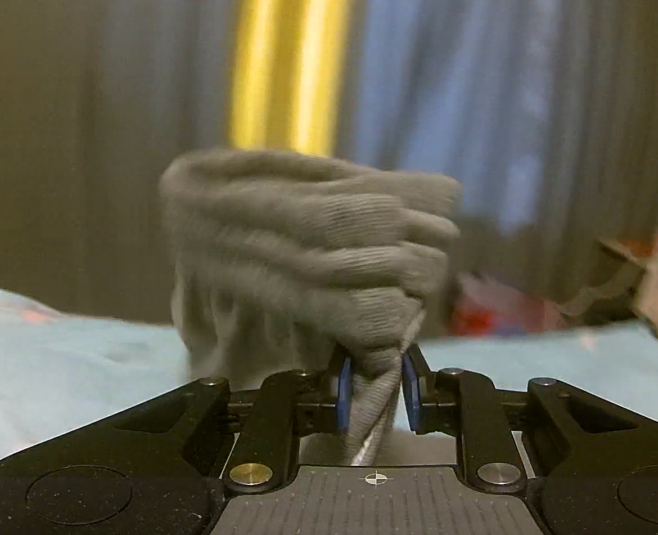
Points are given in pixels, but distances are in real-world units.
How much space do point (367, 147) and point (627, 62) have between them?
3.300 ft

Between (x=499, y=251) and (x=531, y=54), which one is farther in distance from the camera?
(x=499, y=251)

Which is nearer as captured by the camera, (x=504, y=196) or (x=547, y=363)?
(x=547, y=363)

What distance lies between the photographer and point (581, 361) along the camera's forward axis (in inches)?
20.58

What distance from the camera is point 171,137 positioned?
35.96 inches

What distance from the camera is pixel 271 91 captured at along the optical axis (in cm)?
97.0

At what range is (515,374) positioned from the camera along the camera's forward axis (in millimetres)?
489

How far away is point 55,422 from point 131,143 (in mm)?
758

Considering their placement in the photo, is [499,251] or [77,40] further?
[499,251]

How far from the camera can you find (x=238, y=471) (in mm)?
65

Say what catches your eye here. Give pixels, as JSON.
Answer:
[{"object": "grey pants", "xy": [311, 267]}]

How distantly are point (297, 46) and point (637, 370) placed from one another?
99.3 centimetres

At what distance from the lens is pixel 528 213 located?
4.022ft

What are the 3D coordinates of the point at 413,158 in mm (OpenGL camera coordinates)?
(220, 290, -1081)

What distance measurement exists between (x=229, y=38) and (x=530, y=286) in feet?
3.87

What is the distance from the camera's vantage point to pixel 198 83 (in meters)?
0.90

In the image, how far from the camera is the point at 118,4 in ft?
2.52

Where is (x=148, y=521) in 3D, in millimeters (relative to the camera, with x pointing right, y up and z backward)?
(-28, -37, -50)
